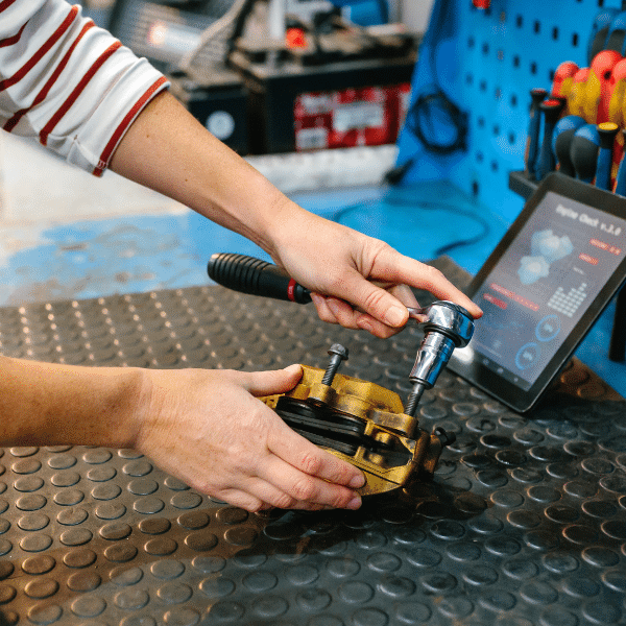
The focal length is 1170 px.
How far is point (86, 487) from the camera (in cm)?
80.3
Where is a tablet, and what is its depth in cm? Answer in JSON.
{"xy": [551, 286], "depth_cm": 90.3}
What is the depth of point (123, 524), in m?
0.761
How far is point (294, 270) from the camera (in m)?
0.899
